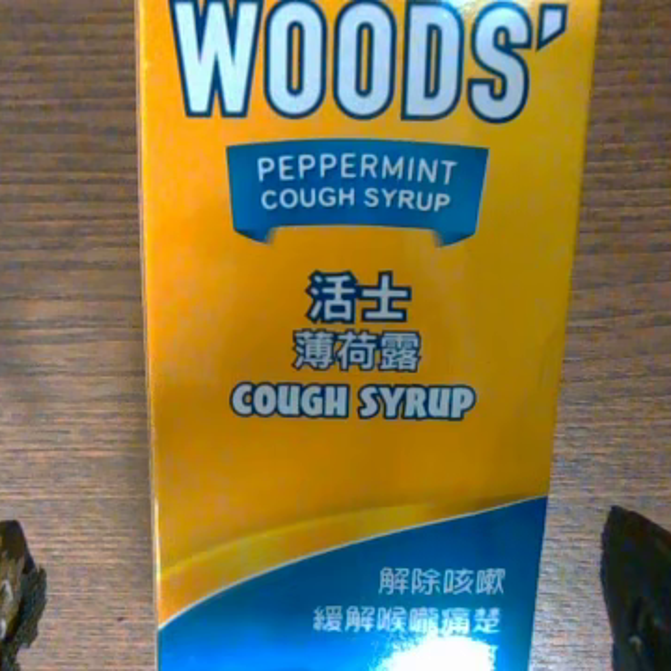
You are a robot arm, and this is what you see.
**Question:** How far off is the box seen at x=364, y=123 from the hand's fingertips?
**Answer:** 2.5 in

